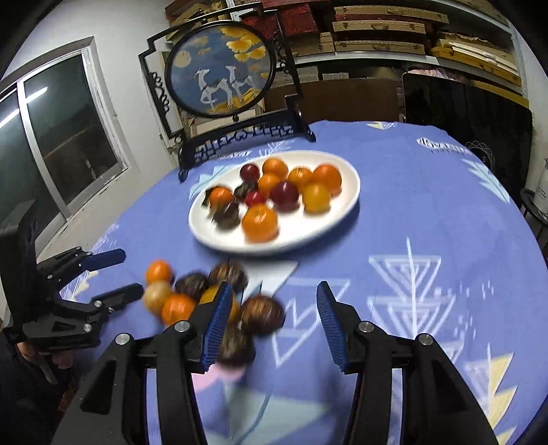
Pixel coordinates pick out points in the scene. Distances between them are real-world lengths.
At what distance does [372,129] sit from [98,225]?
1495 millimetres

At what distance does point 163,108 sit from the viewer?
1.498 ft

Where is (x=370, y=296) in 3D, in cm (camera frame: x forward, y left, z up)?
(17.8, -8.8, -6.0)

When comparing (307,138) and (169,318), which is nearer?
(169,318)

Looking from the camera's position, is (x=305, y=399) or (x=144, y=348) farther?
(x=305, y=399)

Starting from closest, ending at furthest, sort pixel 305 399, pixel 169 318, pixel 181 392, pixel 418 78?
pixel 181 392, pixel 305 399, pixel 169 318, pixel 418 78

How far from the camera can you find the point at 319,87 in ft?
3.310

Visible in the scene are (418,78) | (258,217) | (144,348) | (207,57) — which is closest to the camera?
(144,348)

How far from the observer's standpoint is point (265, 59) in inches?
16.82

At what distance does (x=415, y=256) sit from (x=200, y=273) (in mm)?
241

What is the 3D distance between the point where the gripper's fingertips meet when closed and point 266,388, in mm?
88

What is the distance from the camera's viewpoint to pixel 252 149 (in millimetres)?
583

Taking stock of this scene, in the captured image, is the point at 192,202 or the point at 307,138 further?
the point at 307,138

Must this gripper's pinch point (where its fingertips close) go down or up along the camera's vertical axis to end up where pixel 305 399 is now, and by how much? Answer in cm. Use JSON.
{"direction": "down", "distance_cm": 8.9}

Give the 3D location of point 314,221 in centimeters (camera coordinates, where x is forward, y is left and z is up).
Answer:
(26.6, -4.9, 1.5)

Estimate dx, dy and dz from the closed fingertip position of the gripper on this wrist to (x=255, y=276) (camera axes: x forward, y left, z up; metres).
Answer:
(0.101, 0.024, -0.011)

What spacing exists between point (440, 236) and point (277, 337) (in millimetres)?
219

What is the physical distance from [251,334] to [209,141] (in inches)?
21.68

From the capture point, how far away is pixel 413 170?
0.315 meters

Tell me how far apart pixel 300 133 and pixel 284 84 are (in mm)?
765

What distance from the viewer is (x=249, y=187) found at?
0.331 meters

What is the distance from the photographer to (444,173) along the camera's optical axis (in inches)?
11.16

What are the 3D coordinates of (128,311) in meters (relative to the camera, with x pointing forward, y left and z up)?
(0.219, 0.199, -0.106)

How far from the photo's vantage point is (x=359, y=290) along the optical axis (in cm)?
18.6

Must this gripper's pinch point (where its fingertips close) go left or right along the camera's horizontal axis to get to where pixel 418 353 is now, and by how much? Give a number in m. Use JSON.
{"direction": "right", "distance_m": 0.053}

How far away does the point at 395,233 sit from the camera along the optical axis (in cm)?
22.5

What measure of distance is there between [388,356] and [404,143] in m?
0.509
